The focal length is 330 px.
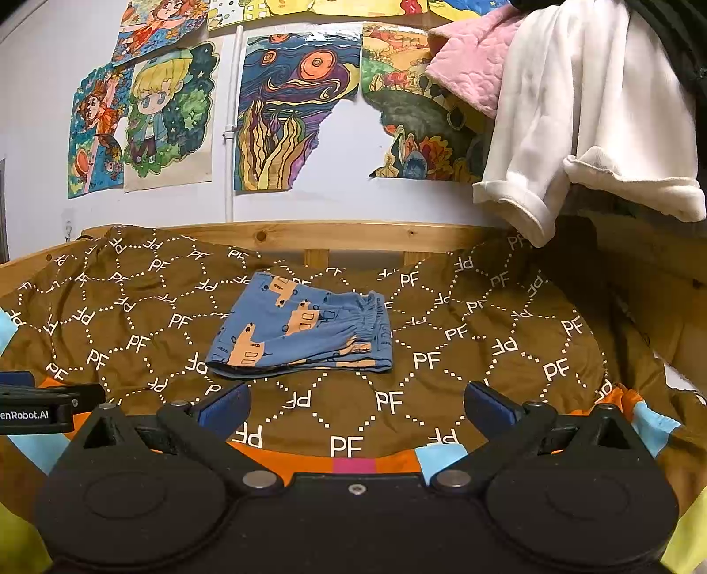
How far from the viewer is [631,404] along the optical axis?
0.243m

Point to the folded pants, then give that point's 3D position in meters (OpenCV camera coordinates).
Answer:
(305,333), at (-0.066, 0.037, 0.412)

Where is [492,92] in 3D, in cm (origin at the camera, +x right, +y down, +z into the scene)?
(21.2, -33.6, 41.2)

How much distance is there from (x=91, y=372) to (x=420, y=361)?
1.422ft

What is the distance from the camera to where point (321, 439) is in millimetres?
314

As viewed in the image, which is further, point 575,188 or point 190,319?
point 575,188

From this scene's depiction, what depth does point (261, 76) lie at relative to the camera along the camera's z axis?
56.4 centimetres

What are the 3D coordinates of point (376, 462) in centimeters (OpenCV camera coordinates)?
(1.8, 15.2, 28.9)

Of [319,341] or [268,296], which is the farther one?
[268,296]

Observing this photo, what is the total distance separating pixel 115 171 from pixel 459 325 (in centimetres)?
85.5

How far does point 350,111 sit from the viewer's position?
0.596 meters

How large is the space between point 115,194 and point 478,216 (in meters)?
0.879

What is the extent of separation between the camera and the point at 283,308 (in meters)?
0.467

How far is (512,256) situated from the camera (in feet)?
1.591

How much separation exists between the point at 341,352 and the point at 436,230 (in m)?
0.338

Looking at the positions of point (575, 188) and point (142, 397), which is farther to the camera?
point (575, 188)

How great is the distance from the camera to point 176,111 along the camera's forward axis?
1.903 ft

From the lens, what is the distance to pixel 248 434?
0.313 meters
